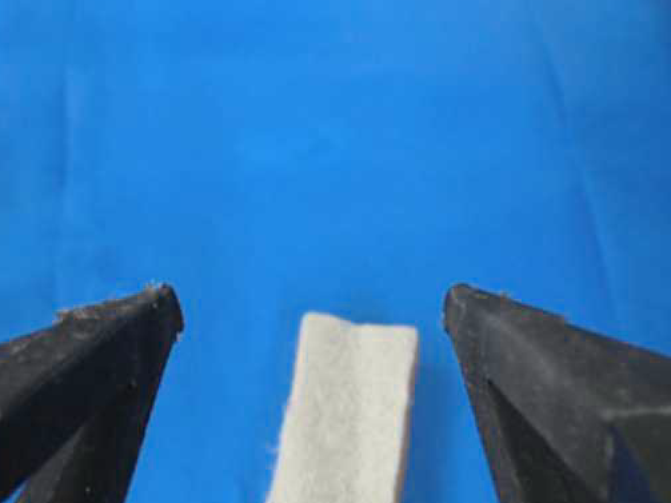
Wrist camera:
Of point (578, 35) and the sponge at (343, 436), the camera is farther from point (578, 35).
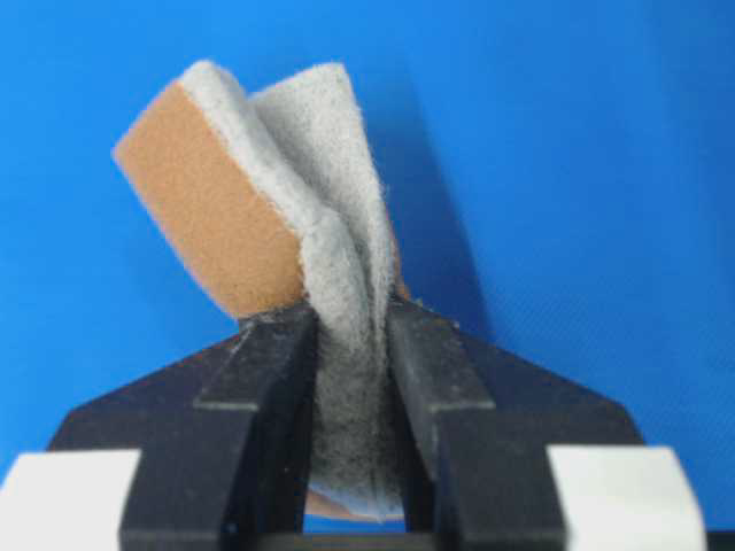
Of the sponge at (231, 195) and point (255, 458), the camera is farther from the sponge at (231, 195).
